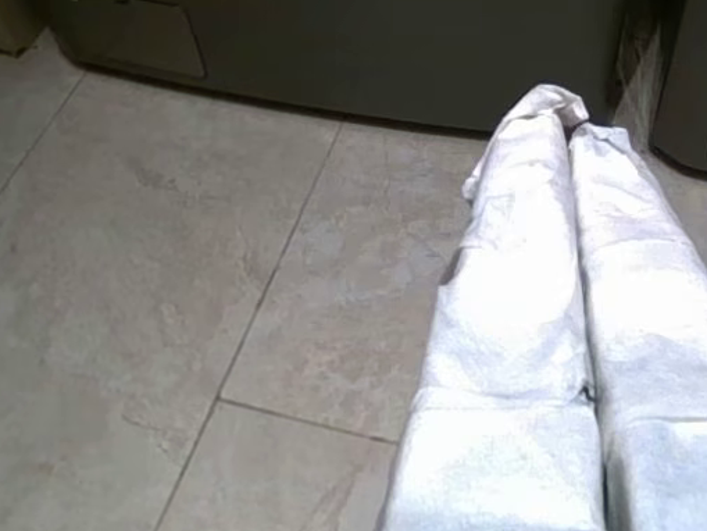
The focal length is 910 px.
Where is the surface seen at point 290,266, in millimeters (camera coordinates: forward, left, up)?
(1037, 67, 2)

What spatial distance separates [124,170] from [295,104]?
0.219 metres

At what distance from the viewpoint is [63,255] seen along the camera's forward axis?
108.0cm

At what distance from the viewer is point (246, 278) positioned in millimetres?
1035

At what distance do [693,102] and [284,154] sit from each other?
1.613 ft

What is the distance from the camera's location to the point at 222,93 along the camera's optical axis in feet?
3.931

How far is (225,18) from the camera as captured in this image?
41.29 inches

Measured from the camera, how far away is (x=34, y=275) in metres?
1.070

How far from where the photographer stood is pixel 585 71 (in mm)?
965

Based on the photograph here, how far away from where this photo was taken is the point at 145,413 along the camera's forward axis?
96.1 cm

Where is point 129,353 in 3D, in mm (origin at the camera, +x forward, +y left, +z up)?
(1001, 230, -89)

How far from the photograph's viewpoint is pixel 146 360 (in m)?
0.992

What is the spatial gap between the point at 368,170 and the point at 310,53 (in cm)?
15.5

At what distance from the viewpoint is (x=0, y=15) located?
1.193 m

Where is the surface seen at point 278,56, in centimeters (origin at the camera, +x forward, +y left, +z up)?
(107.3, 8.7, 24.8)

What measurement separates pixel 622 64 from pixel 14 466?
771mm

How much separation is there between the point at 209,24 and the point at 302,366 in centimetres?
41.0

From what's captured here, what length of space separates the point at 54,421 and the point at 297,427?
0.799 ft
